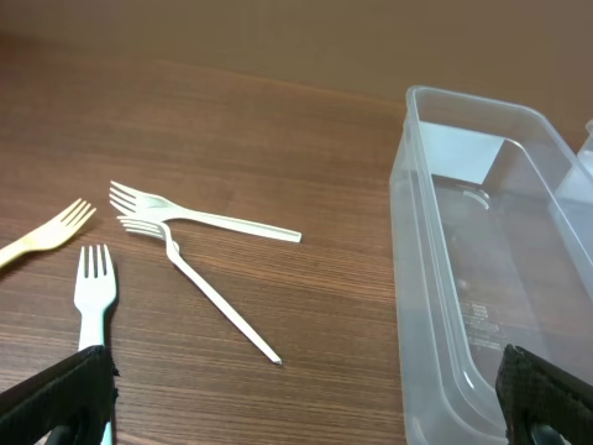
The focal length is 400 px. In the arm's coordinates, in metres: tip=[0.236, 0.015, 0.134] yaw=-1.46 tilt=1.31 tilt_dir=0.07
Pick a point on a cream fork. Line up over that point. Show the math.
Cream fork: at (51, 235)
Where the gripper would land: below the picture
Offset right in the picture: about -0.175 m
Offset up in the picture: about 0.171 m
Picture right, in the arm's axes = (cos(yaw), sin(yaw)) = (cos(-1.46), sin(-1.46)) = (0.111, -0.994)
Picture up, in the arm's axes = (-sin(yaw), cos(yaw)) = (0.994, 0.111)
Move = offset right * picture right + offset up * picture up = -0.175 * (0.111, -0.994) + 0.171 * (0.994, 0.111) = (0.151, 0.193) m
Goal = tip + move = (0.236, 0.015) + (0.151, 0.193) = (0.387, 0.208) m
Distance to move = sqrt(0.151^2 + 0.193^2) = 0.245 m
Lined up already (within 0.02 m)? 0.245 >= 0.02, so no
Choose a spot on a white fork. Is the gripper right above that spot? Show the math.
White fork: at (132, 202)
Where the gripper would land: below the picture
Offset right in the picture: about -0.132 m
Offset up in the picture: about 0.224 m
Picture right, in the arm's axes = (cos(yaw), sin(yaw)) = (cos(-1.46), sin(-1.46)) = (0.111, -0.994)
Picture up, in the arm's axes = (-sin(yaw), cos(yaw)) = (0.994, 0.111)
Move = offset right * picture right + offset up * picture up = -0.132 * (0.111, -0.994) + 0.224 * (0.994, 0.111) = (0.208, 0.156) m
Goal = tip + move = (0.236, 0.015) + (0.208, 0.156) = (0.444, 0.171) m
Distance to move = sqrt(0.208^2 + 0.156^2) = 0.260 m
Lined up (within 0.02 m)? 0.260 >= 0.02, so no
